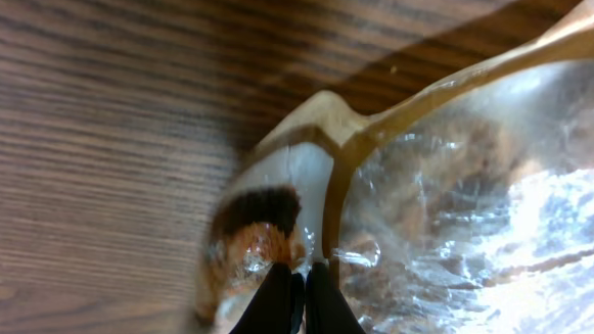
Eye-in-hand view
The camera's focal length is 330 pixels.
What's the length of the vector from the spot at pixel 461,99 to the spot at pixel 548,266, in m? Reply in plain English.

Measured in 3D, the distance from the spot at pixel 461,99 to the spot at pixel 548,266 is 0.081 m.

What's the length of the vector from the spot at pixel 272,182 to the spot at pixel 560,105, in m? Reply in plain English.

Measured in 3D, the distance from the spot at pixel 272,182 to the spot at pixel 560,105 is 0.077 m.

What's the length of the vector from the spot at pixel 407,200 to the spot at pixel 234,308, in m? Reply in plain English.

Measured in 3D, the distance from the spot at pixel 407,200 to the spot at pixel 234,308 is 0.080 m.

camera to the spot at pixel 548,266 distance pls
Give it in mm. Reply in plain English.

The z-distance from the camera to the spot at pixel 548,266 is 119 mm.

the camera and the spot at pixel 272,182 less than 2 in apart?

no

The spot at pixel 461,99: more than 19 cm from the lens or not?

no

